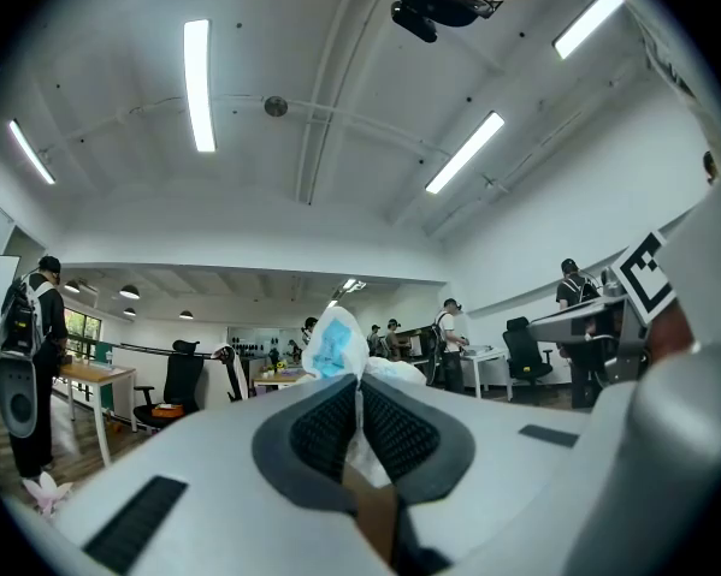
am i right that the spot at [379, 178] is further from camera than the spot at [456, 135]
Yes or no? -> yes
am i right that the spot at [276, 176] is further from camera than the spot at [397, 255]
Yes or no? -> no
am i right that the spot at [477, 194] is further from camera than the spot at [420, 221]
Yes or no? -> no
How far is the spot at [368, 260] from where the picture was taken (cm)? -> 286 centimetres
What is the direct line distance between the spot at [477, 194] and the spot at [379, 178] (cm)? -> 159 centimetres
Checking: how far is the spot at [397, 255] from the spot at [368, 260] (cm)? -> 60 centimetres
